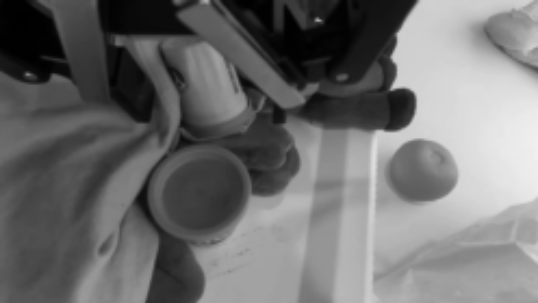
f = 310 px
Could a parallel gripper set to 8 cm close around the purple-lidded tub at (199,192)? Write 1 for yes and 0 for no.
1
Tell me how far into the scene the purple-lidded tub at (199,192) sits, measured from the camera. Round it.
16 cm
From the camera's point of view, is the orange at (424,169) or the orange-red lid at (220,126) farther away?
the orange
